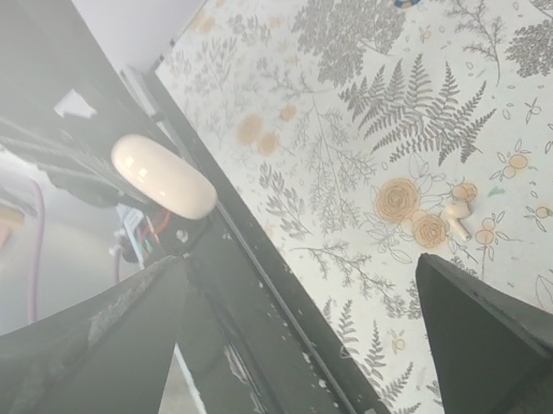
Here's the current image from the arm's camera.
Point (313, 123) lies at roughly 473 millimeters from the camera.
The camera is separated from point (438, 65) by 398 millimeters.
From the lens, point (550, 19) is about 346 millimeters away.
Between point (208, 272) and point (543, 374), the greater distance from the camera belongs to point (208, 272).
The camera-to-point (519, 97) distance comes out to 344 millimeters.
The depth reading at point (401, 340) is 347 millimeters.
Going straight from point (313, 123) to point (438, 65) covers 134 millimeters.
